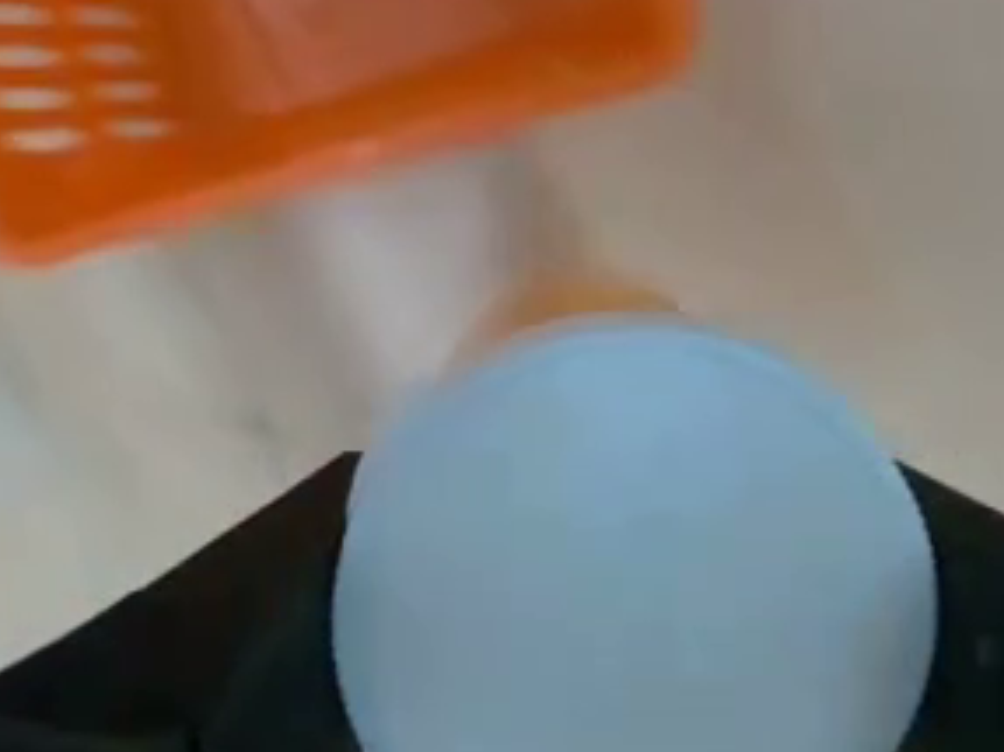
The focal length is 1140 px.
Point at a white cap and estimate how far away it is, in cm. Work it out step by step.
Location: (638, 592)
Edges: (337, 610), (935, 610)
Size in pixels = 935 - 337 = 598 px
True size ≈ 4.4 cm
Depth = focal length * true size / size in pixels = 1140 * 4.4 / 598 = 8.4 cm
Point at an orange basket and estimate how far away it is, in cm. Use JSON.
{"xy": [197, 54], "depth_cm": 21.7}
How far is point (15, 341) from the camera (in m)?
0.238
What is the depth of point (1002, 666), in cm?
7.5
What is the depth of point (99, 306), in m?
0.233
